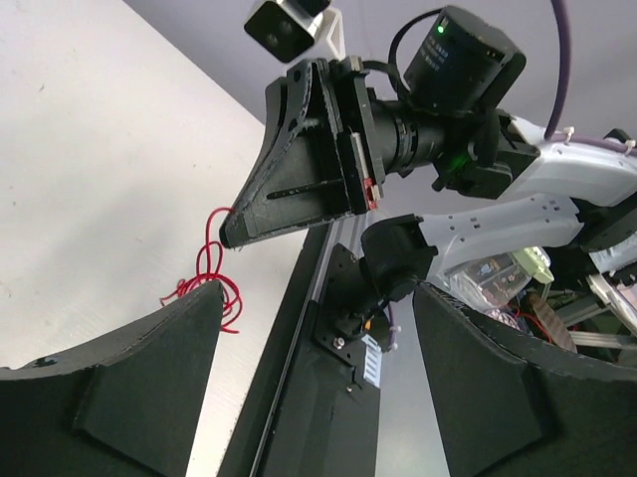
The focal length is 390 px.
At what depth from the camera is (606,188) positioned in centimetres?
40.6

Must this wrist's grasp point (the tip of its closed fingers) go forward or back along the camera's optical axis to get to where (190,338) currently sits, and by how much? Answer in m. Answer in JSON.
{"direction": "back", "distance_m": 0.036}

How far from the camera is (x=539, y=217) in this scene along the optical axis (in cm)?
45.9

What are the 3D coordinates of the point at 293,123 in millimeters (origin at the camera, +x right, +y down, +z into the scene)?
(-17, -75, 240)

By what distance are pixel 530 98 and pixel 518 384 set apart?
691 mm

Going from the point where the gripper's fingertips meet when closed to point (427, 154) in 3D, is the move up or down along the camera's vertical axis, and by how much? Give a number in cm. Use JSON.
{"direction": "up", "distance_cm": 8.9}

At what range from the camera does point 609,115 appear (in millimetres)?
621

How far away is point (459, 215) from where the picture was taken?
0.478 meters

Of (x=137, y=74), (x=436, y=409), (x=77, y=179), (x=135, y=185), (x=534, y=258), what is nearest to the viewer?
(x=436, y=409)

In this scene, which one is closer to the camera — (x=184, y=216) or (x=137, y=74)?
(x=184, y=216)

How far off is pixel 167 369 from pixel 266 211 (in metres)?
0.141

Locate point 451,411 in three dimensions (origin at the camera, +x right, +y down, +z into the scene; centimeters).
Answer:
(3.6, 4.6, 10.7)

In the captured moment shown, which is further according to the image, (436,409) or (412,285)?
(412,285)

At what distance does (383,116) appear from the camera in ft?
0.903

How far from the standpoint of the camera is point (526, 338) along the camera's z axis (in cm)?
9.0

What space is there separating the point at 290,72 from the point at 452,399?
21.9 cm

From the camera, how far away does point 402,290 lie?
45.9 centimetres

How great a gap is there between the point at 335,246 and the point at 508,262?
413 millimetres

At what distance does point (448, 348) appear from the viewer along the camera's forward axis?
109mm

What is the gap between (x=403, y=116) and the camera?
0.285 m

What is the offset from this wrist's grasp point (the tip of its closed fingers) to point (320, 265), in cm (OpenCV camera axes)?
(0.2, 1.3, 41.2)

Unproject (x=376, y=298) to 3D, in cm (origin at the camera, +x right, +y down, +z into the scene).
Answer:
(7.0, 6.8, 49.1)

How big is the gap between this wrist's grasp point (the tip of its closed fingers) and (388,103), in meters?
0.187

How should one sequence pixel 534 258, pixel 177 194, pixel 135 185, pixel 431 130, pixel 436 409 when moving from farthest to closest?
pixel 534 258 → pixel 177 194 → pixel 135 185 → pixel 431 130 → pixel 436 409

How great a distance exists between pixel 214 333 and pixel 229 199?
39.7 cm

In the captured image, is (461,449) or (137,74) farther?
(137,74)

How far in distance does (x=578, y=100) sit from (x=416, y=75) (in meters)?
0.497
